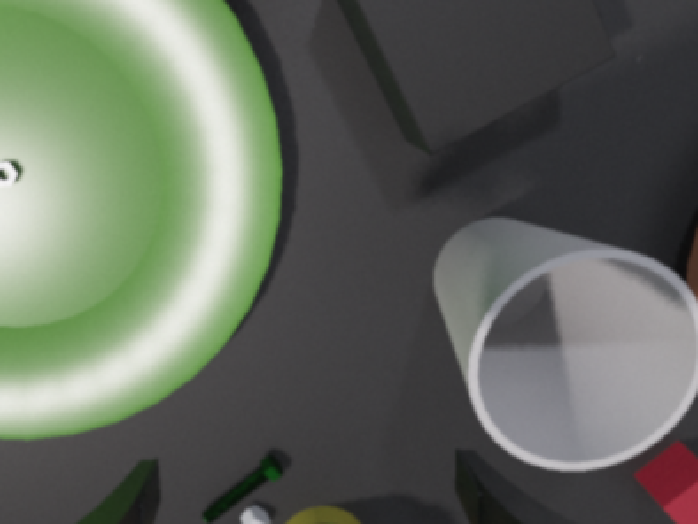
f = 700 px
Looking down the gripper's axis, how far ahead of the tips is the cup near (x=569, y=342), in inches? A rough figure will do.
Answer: 6 inches
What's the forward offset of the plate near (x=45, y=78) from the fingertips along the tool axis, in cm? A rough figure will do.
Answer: 17 centimeters
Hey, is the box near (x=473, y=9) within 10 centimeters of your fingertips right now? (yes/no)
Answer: no
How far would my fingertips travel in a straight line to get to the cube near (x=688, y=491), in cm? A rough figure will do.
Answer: 27 centimeters
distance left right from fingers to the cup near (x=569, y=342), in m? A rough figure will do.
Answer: right by 0.12 meters
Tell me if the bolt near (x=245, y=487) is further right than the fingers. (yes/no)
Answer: no
